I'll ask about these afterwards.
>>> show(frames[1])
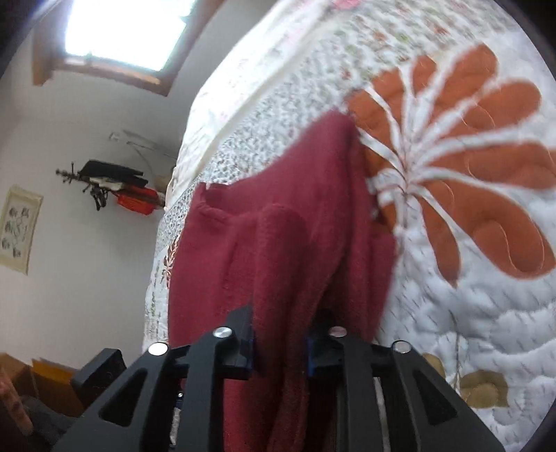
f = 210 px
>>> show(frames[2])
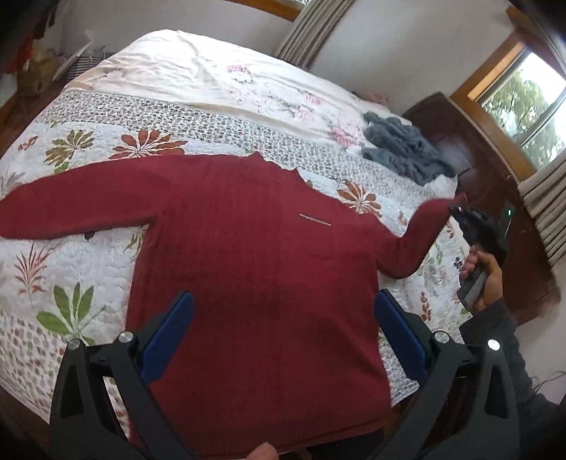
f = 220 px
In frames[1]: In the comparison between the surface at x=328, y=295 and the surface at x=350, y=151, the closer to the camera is the surface at x=328, y=295.
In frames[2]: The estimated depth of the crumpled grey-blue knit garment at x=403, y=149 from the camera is 0.94 meters.
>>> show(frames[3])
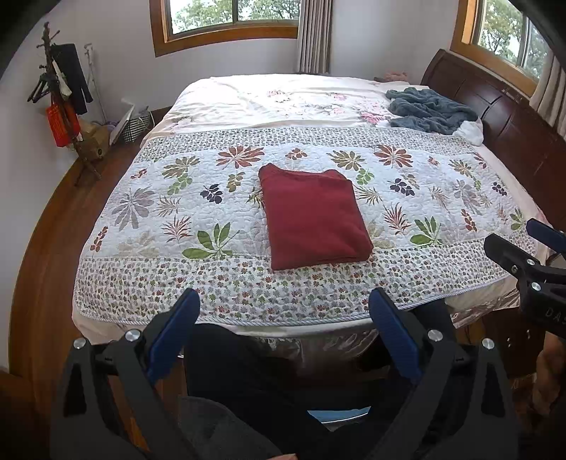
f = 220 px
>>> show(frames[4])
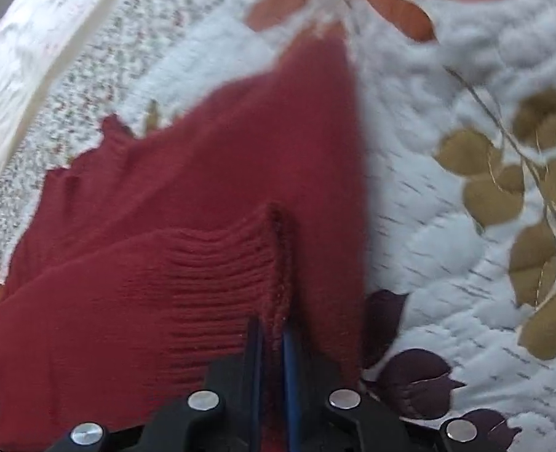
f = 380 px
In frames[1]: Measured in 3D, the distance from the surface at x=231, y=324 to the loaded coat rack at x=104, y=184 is 2.24 meters.
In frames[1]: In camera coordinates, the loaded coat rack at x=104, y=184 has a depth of 1.49 meters.
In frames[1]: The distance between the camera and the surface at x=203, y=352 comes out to 0.07 meters.
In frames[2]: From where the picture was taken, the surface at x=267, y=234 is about 0.39 meters away.
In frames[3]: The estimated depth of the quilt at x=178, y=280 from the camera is 0.41 meters.
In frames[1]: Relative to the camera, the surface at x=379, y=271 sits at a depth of 0.10 meters.
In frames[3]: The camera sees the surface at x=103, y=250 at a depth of 0.43 meters.
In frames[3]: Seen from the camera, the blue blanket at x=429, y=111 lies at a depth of 0.92 meters.
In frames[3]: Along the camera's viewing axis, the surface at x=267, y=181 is 0.56 meters out.
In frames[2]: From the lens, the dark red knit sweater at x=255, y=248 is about 0.37 meters away.
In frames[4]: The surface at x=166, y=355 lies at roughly 0.16 meters from the camera.
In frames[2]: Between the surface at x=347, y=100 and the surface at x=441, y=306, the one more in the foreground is the surface at x=441, y=306.
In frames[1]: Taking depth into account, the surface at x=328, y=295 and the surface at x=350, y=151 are 0.10 meters apart.
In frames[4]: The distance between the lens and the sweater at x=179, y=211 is 0.18 meters.
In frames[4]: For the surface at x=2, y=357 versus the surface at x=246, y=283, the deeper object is the surface at x=2, y=357.
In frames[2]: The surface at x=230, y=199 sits 0.39 meters from the camera.
